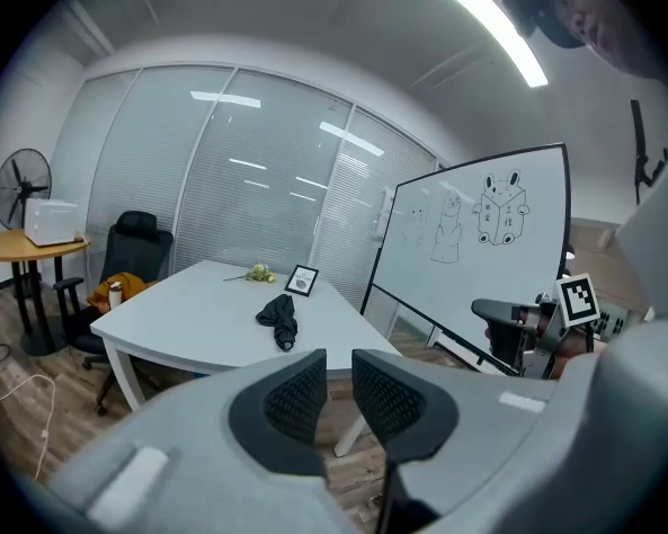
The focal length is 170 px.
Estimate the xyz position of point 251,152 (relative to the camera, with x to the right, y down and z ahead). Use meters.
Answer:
(-0.615, -0.855, 1.060)

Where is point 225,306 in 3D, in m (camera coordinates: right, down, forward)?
(-0.430, 0.158, 0.601)

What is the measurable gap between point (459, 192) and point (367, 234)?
0.86 metres

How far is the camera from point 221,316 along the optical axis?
0.53m

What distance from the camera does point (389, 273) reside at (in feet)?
4.13

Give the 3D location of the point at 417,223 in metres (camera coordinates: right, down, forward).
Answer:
(0.565, -0.297, 1.064)

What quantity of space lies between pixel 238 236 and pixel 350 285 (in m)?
1.05

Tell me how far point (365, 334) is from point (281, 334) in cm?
37.3

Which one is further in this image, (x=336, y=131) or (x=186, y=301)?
(x=336, y=131)

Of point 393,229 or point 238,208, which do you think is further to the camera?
point 393,229

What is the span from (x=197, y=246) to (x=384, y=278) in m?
1.46

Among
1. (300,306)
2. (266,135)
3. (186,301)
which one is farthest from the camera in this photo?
(266,135)

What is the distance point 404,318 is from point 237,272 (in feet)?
6.39

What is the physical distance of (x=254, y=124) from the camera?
1006 mm

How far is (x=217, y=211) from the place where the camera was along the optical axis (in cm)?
107.9

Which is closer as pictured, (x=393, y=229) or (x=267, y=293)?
(x=267, y=293)

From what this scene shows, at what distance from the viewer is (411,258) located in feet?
3.48

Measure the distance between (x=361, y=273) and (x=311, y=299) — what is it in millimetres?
750

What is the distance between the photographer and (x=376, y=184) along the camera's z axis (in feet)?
4.75

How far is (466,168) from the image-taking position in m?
0.72

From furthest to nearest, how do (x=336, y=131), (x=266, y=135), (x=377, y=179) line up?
1. (x=377, y=179)
2. (x=336, y=131)
3. (x=266, y=135)

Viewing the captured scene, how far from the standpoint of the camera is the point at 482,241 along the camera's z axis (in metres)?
0.62

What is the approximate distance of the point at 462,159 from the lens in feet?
5.77
